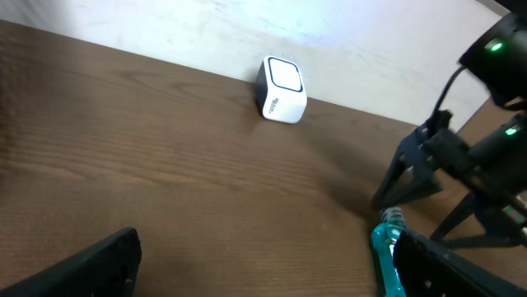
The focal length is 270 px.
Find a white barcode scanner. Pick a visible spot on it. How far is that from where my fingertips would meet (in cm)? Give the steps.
Where the fingertips would meet: pixel (262, 244), depth ≈ 9.5 cm
White barcode scanner: pixel (281, 90), depth ≈ 50.9 cm
Ahead = object depth - fingertip depth = 50.9 - 9.5 = 41.4 cm
Right of the fingertips ≈ 3.1 cm
Down from the fingertips ≈ -14.5 cm
Distance = sqrt(ahead^2 + right^2 + down^2) = sqrt(41.4^2 + 3.1^2 + (-14.5)^2) = 44.0 cm
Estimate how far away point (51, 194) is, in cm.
25.9
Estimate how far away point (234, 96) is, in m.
0.557
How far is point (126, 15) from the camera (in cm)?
49.7
